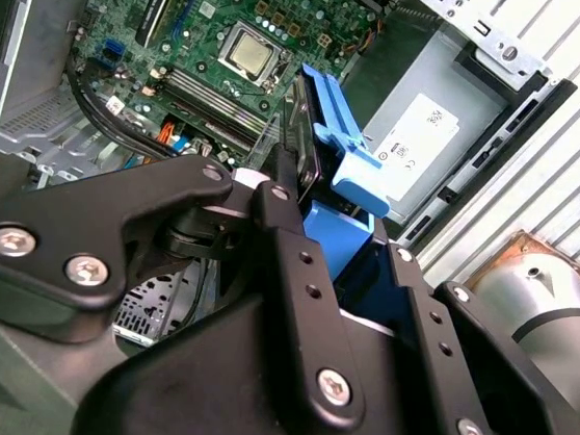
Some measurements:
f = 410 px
Q: For this image, determine the depth of the silver-grey cylindrical arm joint near (x=537, y=297). I need it in cm. Roughly is fine.
A: 50 cm
Q: Let me know the depth of the point at (x=574, y=366). I need it in cm. Roughly is fine.
A: 44 cm
Q: what is distance of the point at (x=362, y=31) to the camera
I need it in cm. Roughly is fine.
A: 40 cm
Q: closest to cam between the point at (x=242, y=405) and the point at (x=318, y=168)?
A: the point at (x=242, y=405)
Q: Give me the depth of the point at (x=9, y=24). I need it in cm. Roughly is fine.
A: 26 cm
Q: Is it the point at (x=304, y=310) or the point at (x=568, y=81) that's farther from the camera?
A: the point at (x=568, y=81)
Q: Q: distance between the point at (x=242, y=405) and the point at (x=318, y=168), in cm? Roughly is fine.
A: 9 cm
Q: Measure the silver-grey cylindrical arm joint near (x=537, y=297) to the point at (x=9, y=24), straight line. I need it in cm. Roughly is fine.
A: 59 cm
